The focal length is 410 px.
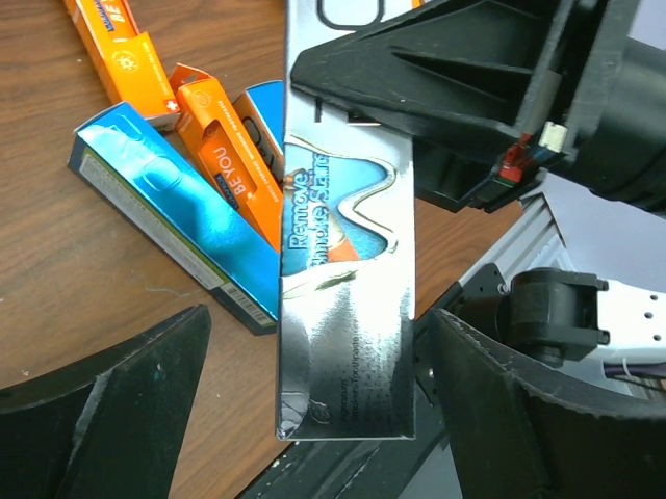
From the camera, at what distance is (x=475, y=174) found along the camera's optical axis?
17.0 centimetres

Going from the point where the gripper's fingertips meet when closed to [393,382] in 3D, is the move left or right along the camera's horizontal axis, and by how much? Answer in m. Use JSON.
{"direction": "right", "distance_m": 0.026}

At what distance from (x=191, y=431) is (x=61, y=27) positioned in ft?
1.009

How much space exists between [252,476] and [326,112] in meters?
0.283

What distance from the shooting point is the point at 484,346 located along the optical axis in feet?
0.344

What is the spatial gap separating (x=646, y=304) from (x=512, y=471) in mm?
339

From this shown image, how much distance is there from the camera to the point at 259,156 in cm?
32.1

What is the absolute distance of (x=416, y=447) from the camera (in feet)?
1.310

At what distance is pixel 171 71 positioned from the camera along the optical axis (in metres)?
0.332

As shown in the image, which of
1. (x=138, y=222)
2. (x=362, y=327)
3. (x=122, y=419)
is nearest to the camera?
(x=122, y=419)

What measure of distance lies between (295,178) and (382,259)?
1.64 inches

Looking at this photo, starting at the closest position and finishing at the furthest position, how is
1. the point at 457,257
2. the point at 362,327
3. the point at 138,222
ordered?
the point at 362,327
the point at 138,222
the point at 457,257

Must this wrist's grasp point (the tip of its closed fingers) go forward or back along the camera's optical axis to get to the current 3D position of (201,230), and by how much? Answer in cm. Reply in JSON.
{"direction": "forward", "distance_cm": 12.5}

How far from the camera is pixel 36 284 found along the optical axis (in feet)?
0.835

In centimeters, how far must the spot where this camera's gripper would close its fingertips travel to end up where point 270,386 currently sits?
20.8

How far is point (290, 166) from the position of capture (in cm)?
14.3

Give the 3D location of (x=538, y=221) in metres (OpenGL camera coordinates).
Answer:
(0.308, 0.048, -0.625)

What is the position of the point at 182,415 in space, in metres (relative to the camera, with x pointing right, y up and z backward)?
(-0.048, -0.050, -0.124)

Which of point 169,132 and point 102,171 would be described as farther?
point 169,132

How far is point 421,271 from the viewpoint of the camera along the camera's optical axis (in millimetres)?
459

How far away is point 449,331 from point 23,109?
30.8 centimetres

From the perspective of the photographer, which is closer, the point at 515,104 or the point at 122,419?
the point at 122,419

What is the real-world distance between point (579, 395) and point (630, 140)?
11.9 cm

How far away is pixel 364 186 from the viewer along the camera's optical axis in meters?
0.141

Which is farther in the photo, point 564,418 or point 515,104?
point 515,104

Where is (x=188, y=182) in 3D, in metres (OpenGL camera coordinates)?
(-0.102, 0.048, -0.274)

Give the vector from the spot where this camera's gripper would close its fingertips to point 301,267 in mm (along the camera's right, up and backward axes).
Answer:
(-5, 19, 12)
